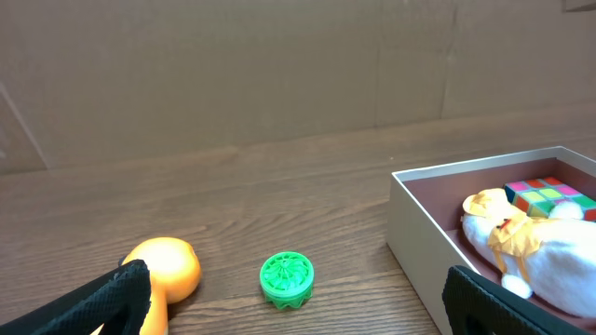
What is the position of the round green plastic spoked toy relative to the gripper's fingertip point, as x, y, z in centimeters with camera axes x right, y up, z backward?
(-1.1, -6.3, -19.2)

